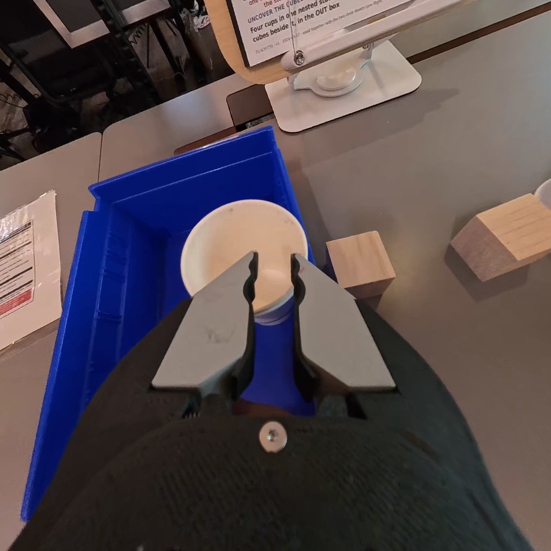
Query: Determine whether the point at x=360, y=108 is positioned farther from the camera than the point at x=530, y=401. Answer yes or no.
Result: Yes
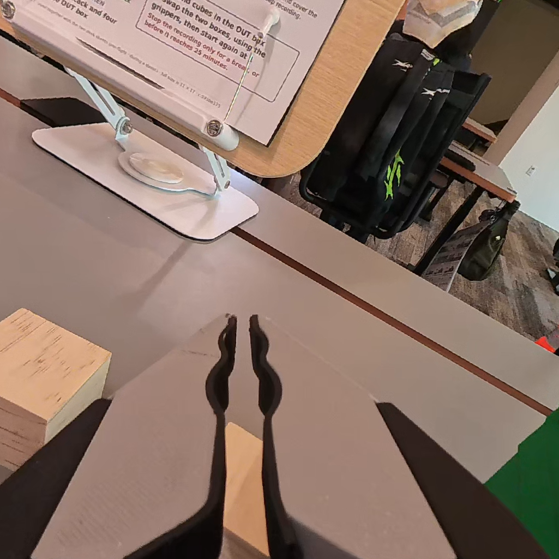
Query: Determine whether the point at x=416, y=130 is positioned farther from the camera than the point at x=479, y=344. Answer yes or no.
Result: Yes
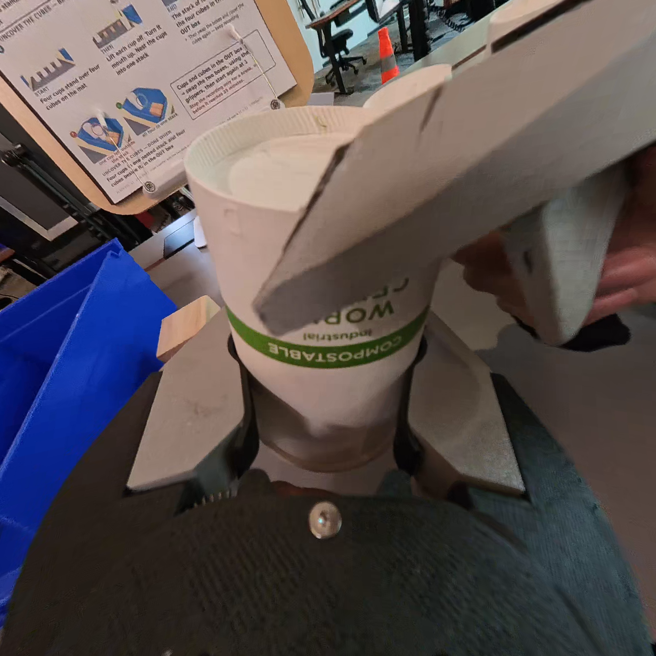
Query: Determine whether the point at x=628, y=459 is positioned farther from the camera than the point at x=0, y=247. Answer yes or no.
Result: No
